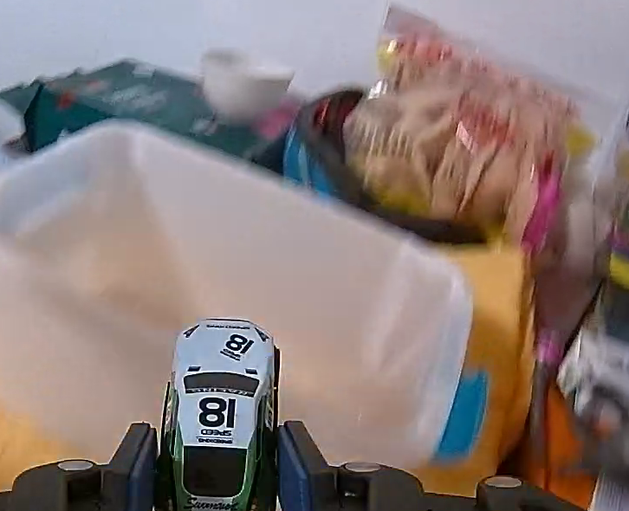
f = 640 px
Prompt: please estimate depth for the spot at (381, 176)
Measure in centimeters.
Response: 59.0

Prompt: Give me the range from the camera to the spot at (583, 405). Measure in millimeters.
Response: 387

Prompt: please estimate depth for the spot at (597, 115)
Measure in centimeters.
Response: 68.5

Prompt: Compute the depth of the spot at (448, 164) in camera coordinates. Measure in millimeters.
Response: 575

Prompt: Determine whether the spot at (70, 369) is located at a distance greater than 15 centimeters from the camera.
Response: yes

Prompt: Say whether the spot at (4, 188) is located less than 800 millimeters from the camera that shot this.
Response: yes

